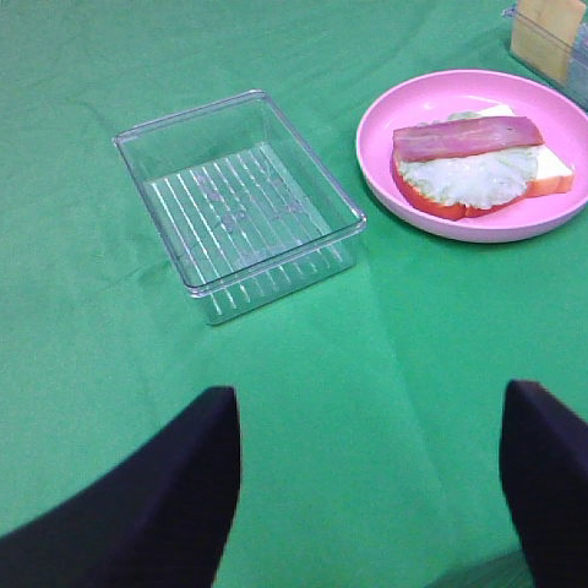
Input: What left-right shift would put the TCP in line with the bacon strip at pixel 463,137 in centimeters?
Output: right 9
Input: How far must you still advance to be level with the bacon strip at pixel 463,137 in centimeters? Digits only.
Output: 42
